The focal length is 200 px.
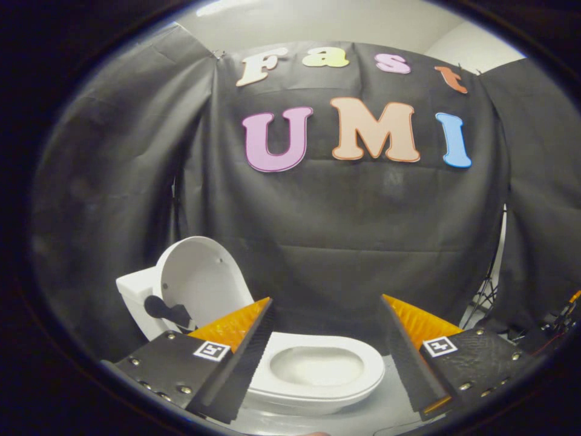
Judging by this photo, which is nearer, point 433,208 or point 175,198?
point 433,208

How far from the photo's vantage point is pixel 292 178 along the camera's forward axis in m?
0.77

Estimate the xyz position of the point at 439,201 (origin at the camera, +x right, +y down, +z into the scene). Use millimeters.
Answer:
(579, -81, 622)

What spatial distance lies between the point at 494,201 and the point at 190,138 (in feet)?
4.94

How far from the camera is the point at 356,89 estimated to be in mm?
654

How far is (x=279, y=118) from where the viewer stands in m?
0.76

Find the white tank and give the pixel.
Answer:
(134, 297)

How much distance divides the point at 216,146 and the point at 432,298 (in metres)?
1.28

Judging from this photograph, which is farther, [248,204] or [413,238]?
[248,204]

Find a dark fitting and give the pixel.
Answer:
(164, 310)

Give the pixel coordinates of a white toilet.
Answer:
[316, 369]

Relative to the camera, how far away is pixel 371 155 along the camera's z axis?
67.6 centimetres

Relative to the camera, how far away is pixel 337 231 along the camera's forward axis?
0.73 m

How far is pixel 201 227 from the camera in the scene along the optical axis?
85.5 centimetres

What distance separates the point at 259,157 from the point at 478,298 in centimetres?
153.3

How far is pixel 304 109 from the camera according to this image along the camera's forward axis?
2.366ft

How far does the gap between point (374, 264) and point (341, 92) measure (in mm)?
843

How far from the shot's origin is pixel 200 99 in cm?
75.7

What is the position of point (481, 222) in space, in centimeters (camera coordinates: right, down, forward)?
(82.2, 1.1, 56.6)
